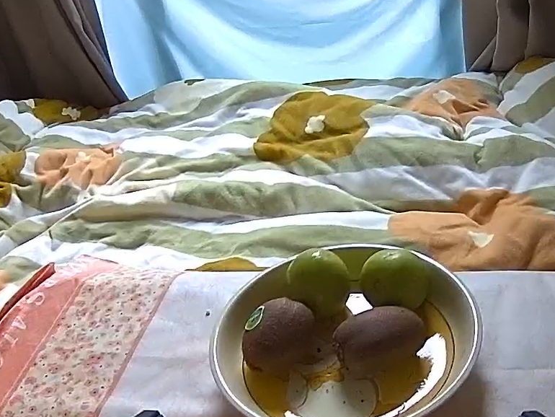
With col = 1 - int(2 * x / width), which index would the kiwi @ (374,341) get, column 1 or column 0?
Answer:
Column 0.
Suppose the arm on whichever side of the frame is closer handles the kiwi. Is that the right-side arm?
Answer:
Yes.
